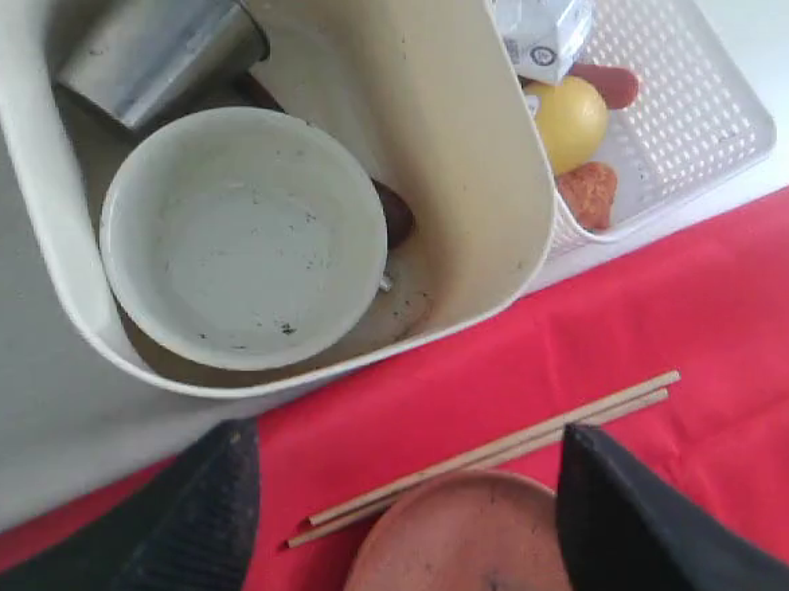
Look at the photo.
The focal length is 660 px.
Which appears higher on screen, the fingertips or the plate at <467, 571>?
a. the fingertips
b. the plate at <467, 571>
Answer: a
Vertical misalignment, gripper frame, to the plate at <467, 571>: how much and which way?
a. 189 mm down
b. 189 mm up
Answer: a
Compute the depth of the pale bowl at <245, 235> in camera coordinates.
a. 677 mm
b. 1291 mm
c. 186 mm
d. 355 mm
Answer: d
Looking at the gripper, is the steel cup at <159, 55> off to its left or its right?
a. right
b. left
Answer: b
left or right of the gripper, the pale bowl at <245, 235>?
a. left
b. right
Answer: a
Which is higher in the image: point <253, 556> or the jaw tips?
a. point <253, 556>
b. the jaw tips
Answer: b
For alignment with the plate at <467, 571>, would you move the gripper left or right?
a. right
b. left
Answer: a
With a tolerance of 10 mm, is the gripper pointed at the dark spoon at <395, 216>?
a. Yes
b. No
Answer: b
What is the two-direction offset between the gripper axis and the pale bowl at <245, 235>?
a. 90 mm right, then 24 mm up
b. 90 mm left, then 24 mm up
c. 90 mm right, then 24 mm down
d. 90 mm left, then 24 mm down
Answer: d
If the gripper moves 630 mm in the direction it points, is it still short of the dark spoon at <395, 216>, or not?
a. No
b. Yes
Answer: a
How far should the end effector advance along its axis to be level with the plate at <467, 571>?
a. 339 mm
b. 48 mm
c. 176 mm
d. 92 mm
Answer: c
